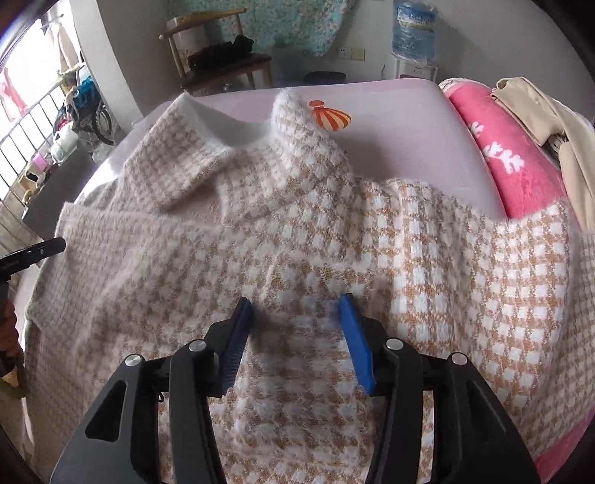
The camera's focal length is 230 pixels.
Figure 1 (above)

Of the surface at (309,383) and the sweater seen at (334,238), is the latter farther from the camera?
yes
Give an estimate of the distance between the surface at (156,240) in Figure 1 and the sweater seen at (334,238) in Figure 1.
approx. 12.9 cm
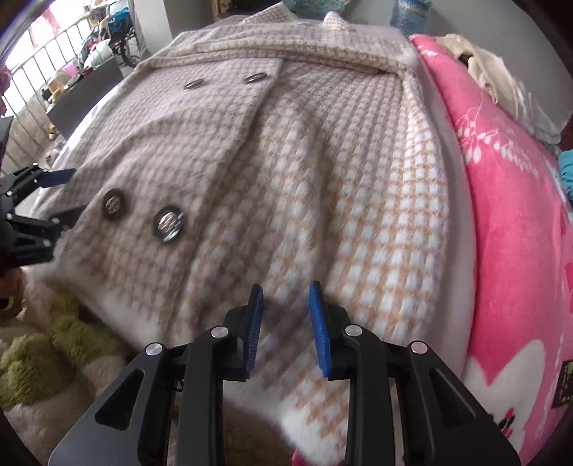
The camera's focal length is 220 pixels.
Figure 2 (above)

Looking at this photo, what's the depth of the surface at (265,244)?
approx. 14.0 cm
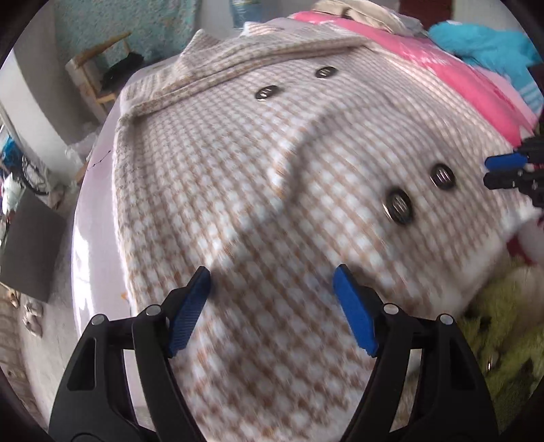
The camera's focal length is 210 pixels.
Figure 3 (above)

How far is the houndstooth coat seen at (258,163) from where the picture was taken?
approx. 15.1 cm
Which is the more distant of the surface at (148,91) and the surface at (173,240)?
the surface at (148,91)
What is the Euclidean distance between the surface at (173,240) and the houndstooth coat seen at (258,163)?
approx. 8.3 cm
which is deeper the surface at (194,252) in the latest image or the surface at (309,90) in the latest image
the surface at (309,90) in the latest image
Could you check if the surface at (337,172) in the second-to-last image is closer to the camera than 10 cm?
no
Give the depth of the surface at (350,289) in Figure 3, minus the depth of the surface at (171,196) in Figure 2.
-5.5 cm
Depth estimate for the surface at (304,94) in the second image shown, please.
approx. 19.5 cm
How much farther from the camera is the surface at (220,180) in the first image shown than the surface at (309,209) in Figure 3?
5.3 cm
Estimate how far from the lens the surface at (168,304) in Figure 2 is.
approx. 12.3 cm
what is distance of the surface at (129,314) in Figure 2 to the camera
approx. 12.0 cm
